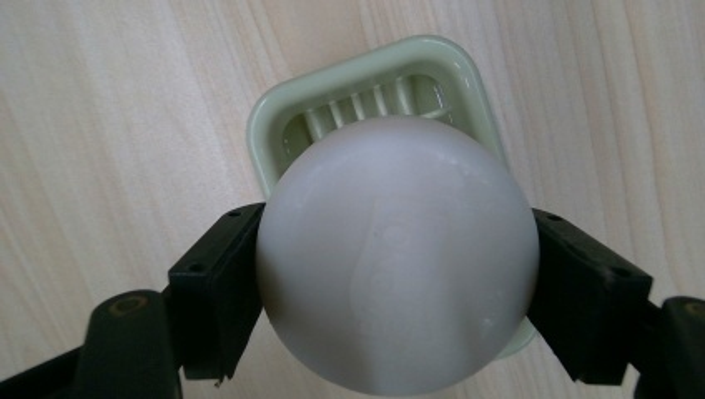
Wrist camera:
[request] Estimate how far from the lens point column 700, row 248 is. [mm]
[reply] The depth is 163 millimeters.
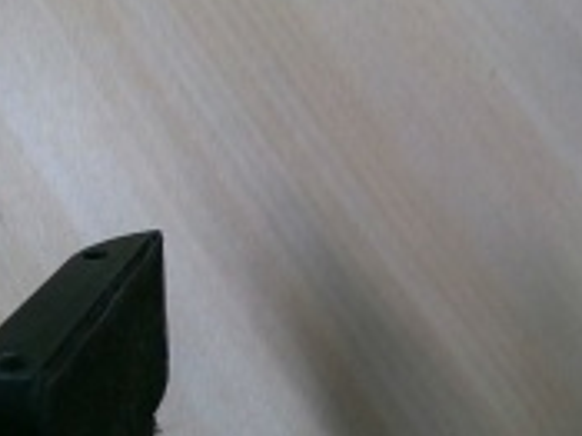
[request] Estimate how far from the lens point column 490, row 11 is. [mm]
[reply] The depth is 128 millimeters.
